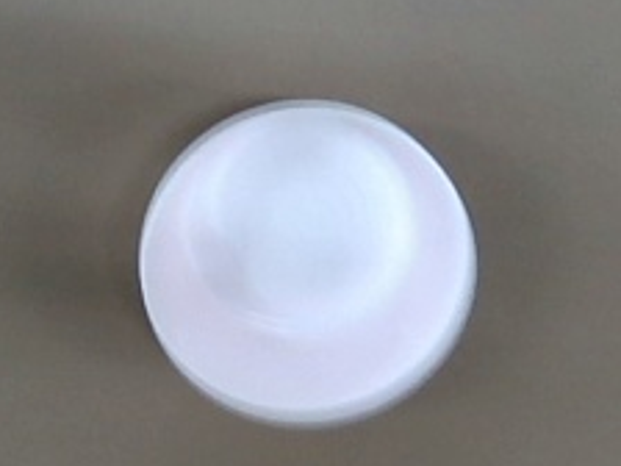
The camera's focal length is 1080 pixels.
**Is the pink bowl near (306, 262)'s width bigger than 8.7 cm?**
Yes

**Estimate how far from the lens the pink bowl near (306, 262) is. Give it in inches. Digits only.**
16.8

